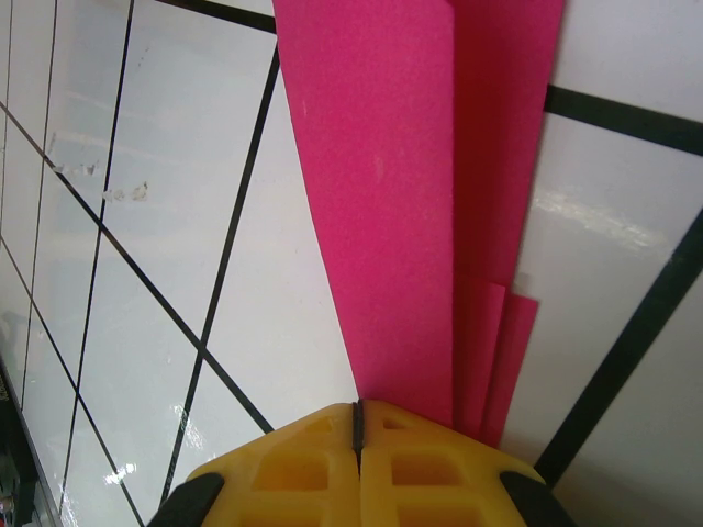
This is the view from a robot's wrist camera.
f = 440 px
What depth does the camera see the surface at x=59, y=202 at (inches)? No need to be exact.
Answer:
9
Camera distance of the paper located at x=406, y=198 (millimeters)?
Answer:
82
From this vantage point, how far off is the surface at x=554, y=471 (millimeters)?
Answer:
71
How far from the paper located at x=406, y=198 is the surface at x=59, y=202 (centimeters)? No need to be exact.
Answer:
24
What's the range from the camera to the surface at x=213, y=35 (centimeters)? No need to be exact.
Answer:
13
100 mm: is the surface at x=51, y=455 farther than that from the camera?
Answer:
Yep
